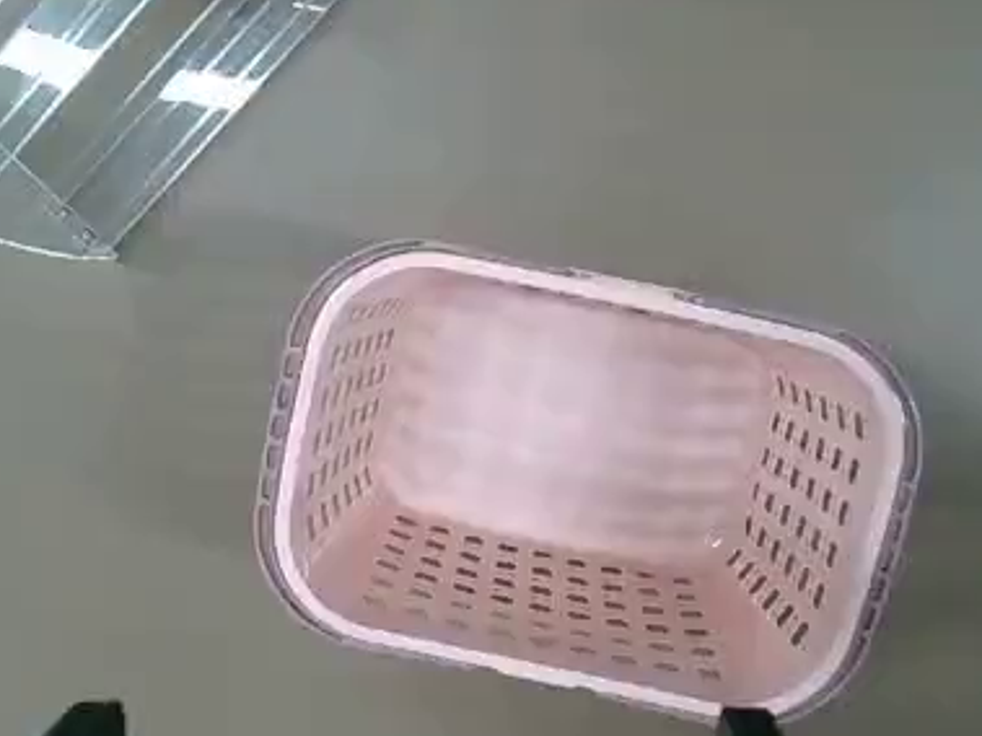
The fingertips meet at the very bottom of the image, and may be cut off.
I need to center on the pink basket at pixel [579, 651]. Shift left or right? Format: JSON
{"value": "right"}
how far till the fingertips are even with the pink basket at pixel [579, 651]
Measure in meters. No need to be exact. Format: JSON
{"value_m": 0.35}
